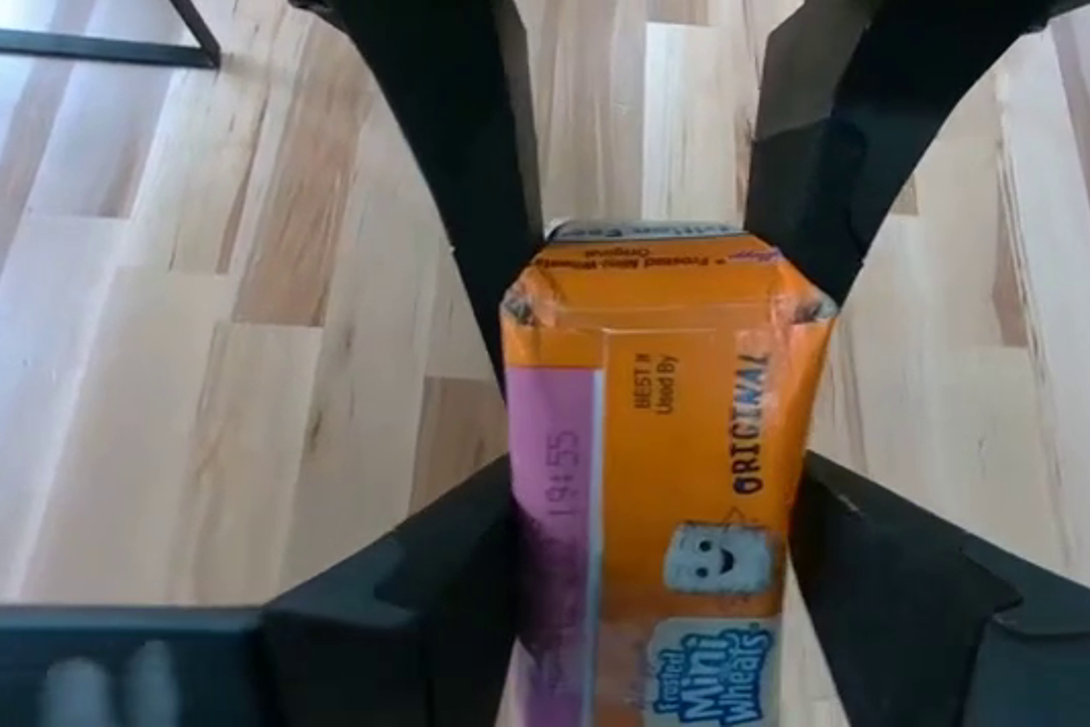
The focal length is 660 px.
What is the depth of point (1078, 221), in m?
0.320
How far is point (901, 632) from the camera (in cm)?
7.1
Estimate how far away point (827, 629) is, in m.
0.089
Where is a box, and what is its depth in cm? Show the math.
Position in the image: (664, 442)
Opposite edges: (513, 473), (801, 473)
Size in pixels = 801 − 513 = 288 px
Actual size ≈ 3.7 cm
Distance from the camera = focal length × actual size / size in pixels = 660 × 3.7 / 288 = 8.5 cm
